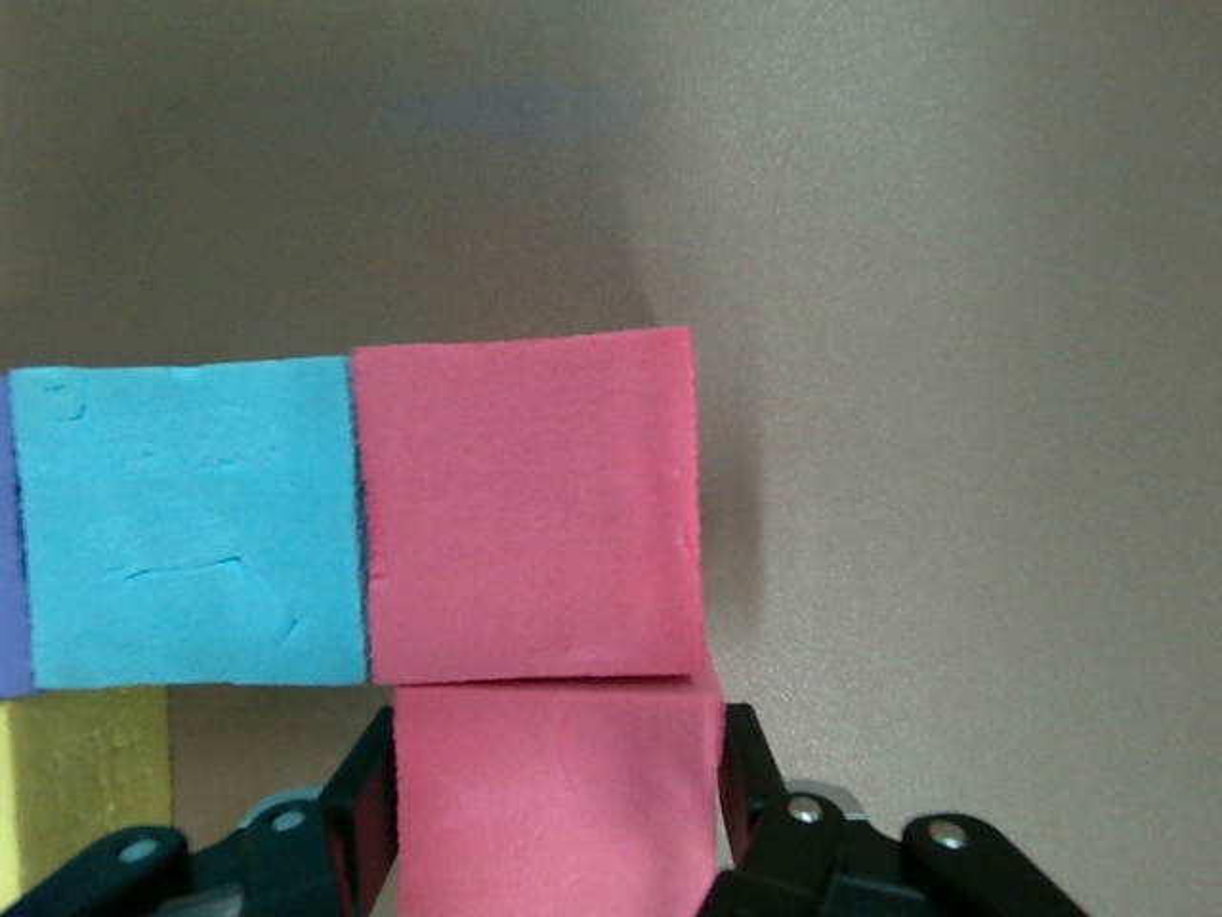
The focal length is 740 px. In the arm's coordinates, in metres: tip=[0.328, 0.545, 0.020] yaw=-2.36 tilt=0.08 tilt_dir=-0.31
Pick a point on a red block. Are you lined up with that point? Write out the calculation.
Red block: at (554, 801)
Going straight down, the gripper lands at: (566, 730)
Error right in the picture ≈ 0.001 m
Error up in the picture ≈ 0.001 m
Picture right, in the arm's axes = (cos(yaw), sin(yaw)) = (cos(-2.36), sin(-2.36)) = (-0.710, -0.704)
Picture up, in the arm's axes = (-sin(yaw), cos(yaw)) = (0.704, -0.710)
Move = error right · picture right + error up · picture up = 0.001 · (-0.710, -0.704) + 0.001 · (0.704, -0.710) = (0.000, -0.001) m
New position = tip + move = (0.328, 0.545) + (0.000, -0.001) = (0.328, 0.544) m
Length of the move = √(0.000² + (-0.001)²) = 0.001 m
Lined up (within 0.02 m)? 0.001 < 0.02, so yes
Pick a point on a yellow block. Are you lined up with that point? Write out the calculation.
Yellow block: at (77, 784)
Going straight down, the gripper lands at: (566, 730)
Error right in the picture ≈ -0.102 m
Error up in the picture ≈ -0.006 m
Picture right, in the arm's axes = (cos(yaw), sin(yaw)) = (cos(-2.36), sin(-2.36)) = (-0.710, -0.704)
Picture up, in the arm's axes = (-sin(yaw), cos(yaw)) = (0.704, -0.710)
Move = error right · picture right + error up · picture up = -0.102 · (-0.710, -0.704) + (-0.006) · (0.704, -0.710) = (0.068, 0.076) m
New position = tip + move = (0.328, 0.545) + (0.068, 0.076) = (0.396, 0.621) m
Length of the move = √(0.068² + 0.076²) = 0.102 m
Lined up (within 0.02 m)? 0.102 ≥ 0.02, so no
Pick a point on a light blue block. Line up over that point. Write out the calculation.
Light blue block: at (193, 516)
Going straight down, the gripper lands at: (566, 730)
Error right in the picture ≈ -0.061 m
Error up in the picture ≈ 0.052 m
Picture right, in the arm's axes = (cos(yaw), sin(yaw)) = (cos(-2.36), sin(-2.36)) = (-0.710, -0.704)
Picture up, in the arm's axes = (-sin(yaw), cos(yaw)) = (0.704, -0.710)
Move = error right · picture right + error up · picture up = -0.061 · (-0.710, -0.704) + 0.052 · (0.704, -0.710) = (0.080, 0.006) m
New position = tip + move = (0.328, 0.545) + (0.080, 0.006) = (0.408, 0.551) m
Length of the move = √(0.080² + 0.006²) = 0.080 m
Lined up before the move (within 0.02 m)? 0.080 ≥ 0.02, so no
